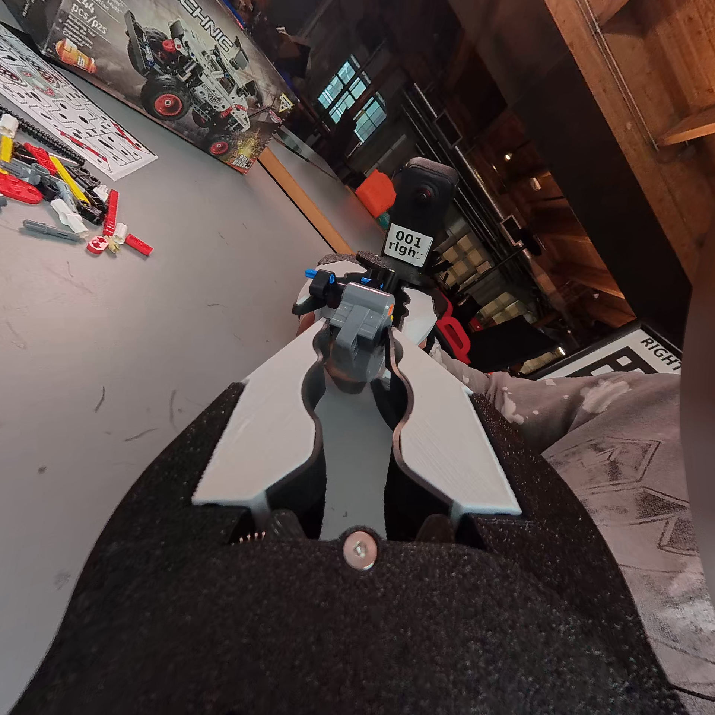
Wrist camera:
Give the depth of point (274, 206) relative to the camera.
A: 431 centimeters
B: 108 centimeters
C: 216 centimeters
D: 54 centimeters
D
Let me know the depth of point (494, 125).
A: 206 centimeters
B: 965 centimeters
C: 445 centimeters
C
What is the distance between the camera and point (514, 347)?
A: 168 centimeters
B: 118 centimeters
B
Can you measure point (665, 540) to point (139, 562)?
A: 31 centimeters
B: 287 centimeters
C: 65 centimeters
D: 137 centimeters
A
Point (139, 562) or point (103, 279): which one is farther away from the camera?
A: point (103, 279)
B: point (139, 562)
A
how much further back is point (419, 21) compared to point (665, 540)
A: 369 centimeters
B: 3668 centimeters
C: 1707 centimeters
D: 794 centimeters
A
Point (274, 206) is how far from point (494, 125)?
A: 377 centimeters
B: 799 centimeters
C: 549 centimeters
C
